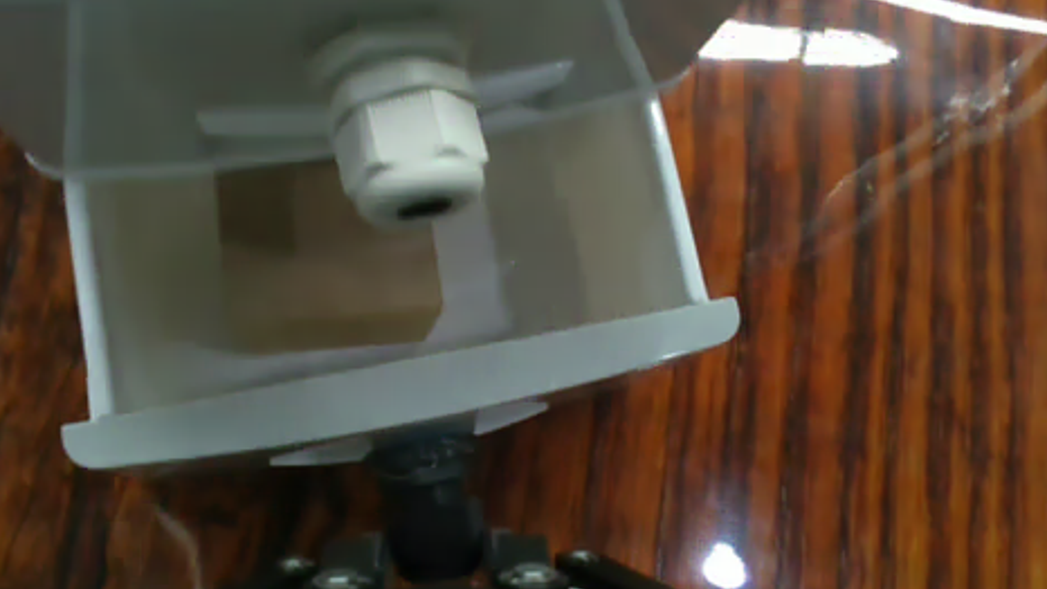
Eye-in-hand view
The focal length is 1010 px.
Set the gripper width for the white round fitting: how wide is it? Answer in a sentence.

Edge to edge, the white round fitting spans 29 mm.

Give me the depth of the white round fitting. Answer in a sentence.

The white round fitting appears at a camera distance of 194 mm.

